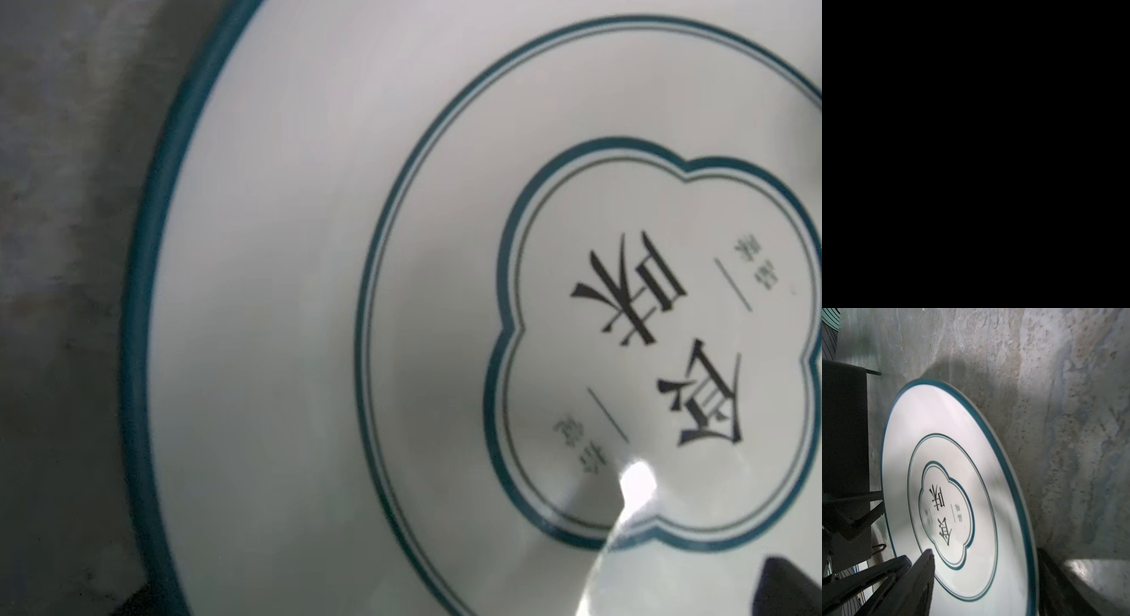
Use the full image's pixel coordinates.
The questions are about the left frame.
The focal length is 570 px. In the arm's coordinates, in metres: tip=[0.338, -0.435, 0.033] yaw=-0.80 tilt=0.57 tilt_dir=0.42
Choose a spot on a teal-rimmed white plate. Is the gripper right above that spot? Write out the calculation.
Teal-rimmed white plate: at (466, 175)
Where the gripper would land: (455, 548)
Offset right in the picture ≈ 0.003 m
Offset up in the picture ≈ 0.066 m
Picture right, in the arm's axes = (cos(yaw), sin(yaw)) = (cos(-0.80), sin(-0.80)) = (0.697, -0.717)
Picture up, in the arm's axes = (-sin(yaw), cos(yaw)) = (0.717, 0.697)
Move = offset right * picture right + offset up * picture up = 0.003 * (0.697, -0.717) + 0.066 * (0.717, 0.697) = (0.049, 0.044) m
New position = tip + move = (0.338, -0.435) + (0.049, 0.044) = (0.387, -0.391) m
Length of the move = sqrt(0.049^2 + 0.044^2) = 0.066 m
Lined up (within 0.02 m)? 0.066 >= 0.02, so no
